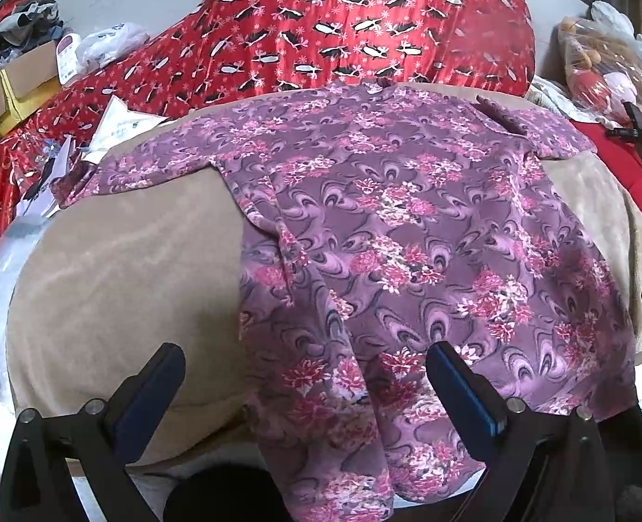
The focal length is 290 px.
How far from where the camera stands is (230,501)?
11.4 centimetres

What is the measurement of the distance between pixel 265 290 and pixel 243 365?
0.054 m

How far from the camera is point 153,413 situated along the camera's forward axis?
2.76 inches

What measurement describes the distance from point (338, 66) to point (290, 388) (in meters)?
0.589

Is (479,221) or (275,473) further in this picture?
(479,221)

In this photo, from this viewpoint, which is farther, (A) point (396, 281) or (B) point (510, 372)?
(A) point (396, 281)

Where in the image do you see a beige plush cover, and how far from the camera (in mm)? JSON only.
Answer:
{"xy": [124, 273], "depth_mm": 215}

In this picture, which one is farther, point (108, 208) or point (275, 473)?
point (108, 208)

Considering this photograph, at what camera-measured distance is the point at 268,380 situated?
149 millimetres

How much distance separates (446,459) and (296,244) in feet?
0.575

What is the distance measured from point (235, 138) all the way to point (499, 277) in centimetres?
33.8

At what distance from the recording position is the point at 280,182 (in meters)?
0.273

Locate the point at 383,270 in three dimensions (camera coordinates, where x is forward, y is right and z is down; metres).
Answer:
(0.198, 0.044, 0.007)

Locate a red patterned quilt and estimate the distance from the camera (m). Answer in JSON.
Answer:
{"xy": [342, 36], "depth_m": 0.441}

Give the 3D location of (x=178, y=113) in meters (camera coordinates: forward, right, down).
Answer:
(0.540, -0.327, -0.346)

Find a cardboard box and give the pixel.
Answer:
(18, 87)

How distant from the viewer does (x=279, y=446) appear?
0.126 meters

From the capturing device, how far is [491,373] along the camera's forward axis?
0.139 metres

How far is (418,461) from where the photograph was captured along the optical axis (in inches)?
4.58

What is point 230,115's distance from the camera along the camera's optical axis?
38.4cm
